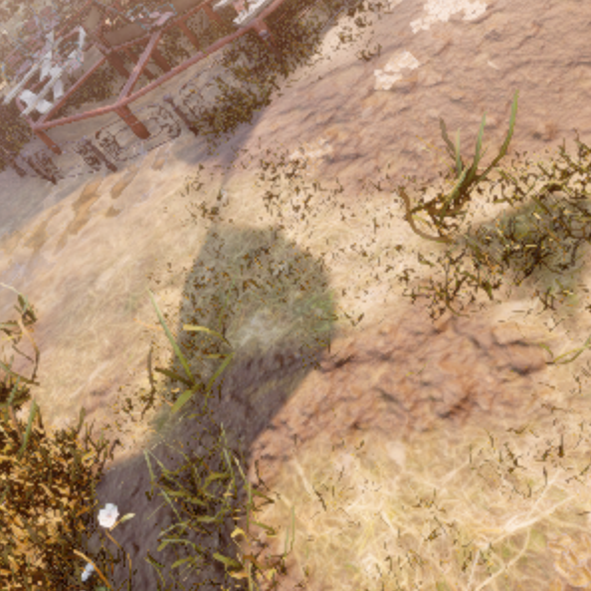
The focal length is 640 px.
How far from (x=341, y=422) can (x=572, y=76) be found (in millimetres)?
4700

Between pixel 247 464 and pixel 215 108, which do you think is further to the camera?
pixel 215 108

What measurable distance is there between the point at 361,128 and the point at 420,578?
5282mm

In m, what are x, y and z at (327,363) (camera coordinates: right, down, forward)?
(0.28, 0.58, 6.42)

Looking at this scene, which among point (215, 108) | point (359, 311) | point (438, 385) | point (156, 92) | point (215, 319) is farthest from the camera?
point (156, 92)

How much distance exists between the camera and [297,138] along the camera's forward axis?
8.93 meters

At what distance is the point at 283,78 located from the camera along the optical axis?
398 inches

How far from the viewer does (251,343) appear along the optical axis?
7.06m

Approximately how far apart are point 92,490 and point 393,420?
3.13 meters

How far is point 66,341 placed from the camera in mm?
9000

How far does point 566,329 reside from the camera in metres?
5.62

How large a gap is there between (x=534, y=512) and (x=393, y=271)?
2717 mm

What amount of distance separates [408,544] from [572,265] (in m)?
2.66

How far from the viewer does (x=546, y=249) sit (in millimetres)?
6158

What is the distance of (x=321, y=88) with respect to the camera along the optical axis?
9.29 m

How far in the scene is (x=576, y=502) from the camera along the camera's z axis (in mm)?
4681

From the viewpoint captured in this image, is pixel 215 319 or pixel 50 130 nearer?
pixel 215 319

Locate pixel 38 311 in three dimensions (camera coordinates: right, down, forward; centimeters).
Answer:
(-407, 19, 995)

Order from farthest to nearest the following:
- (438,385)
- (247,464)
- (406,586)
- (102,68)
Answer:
(102,68), (247,464), (438,385), (406,586)

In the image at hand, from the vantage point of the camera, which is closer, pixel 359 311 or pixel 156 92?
pixel 359 311

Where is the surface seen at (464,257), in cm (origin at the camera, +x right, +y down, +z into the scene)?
(166, -44, 657)

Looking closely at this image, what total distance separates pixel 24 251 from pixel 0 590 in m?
6.76

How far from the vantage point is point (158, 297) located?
844cm
